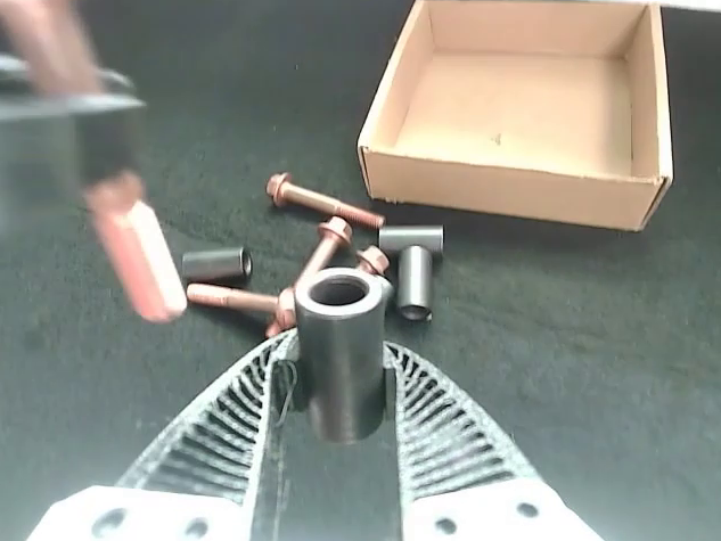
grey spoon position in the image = not in this picture
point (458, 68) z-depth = 36.8 cm
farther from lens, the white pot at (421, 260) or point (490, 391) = can't see any white pot
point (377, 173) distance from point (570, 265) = 11.9 cm
